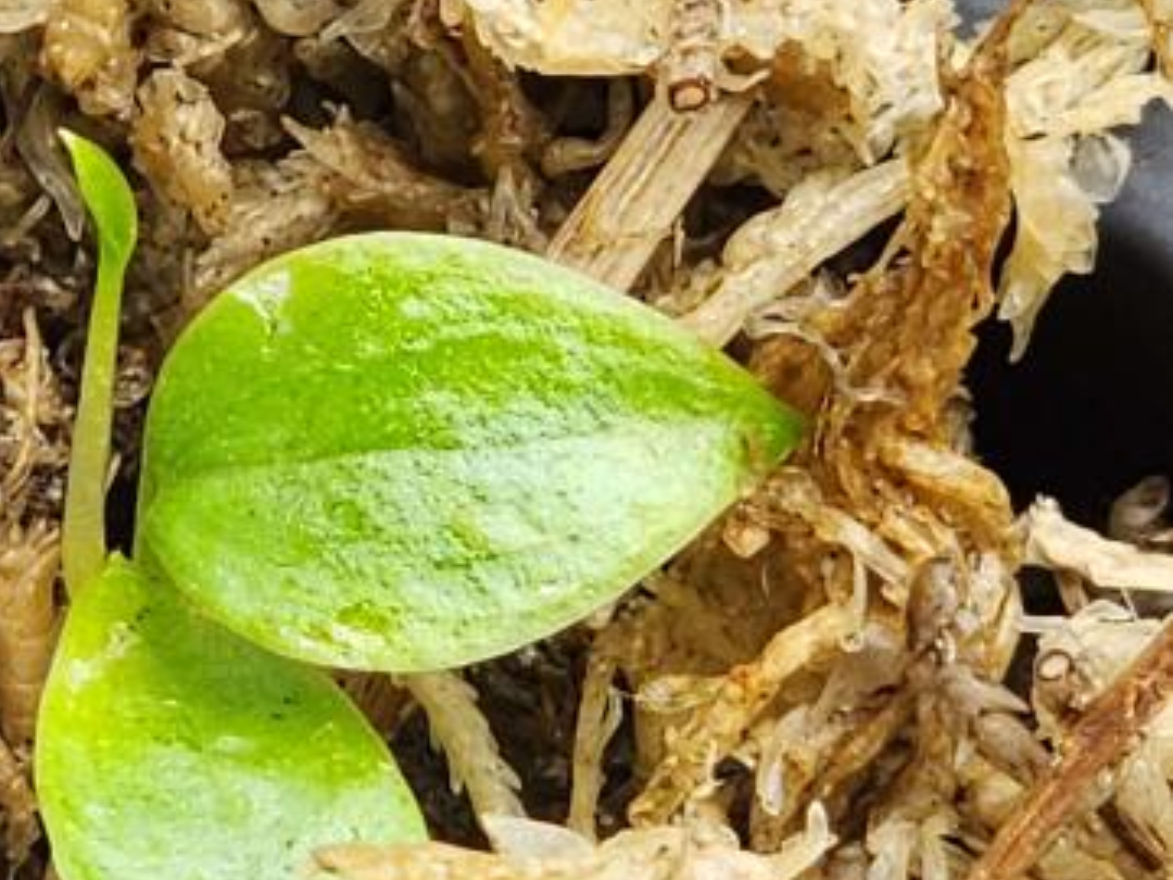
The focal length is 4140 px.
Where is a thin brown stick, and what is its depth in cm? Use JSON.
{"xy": [646, 187], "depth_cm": 15.4}
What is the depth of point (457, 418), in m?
0.14
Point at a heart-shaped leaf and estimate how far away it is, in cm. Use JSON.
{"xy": [226, 865], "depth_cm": 14.5}
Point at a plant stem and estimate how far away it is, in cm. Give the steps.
Position in the image: (96, 363)
Endpoints: (73, 598), (105, 154)
Span in the image = √((105 − 73)² + (598 − 154)²) = 445 px
Actual span ≈ 1.6 cm
Distance from the camera = focal length × actual span ÷ span in the image = 4140 × 1.6 ÷ 445 = 14.9 cm
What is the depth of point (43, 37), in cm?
15.7
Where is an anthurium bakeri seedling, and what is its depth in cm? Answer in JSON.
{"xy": [340, 558], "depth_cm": 14.4}
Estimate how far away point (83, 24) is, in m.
0.15
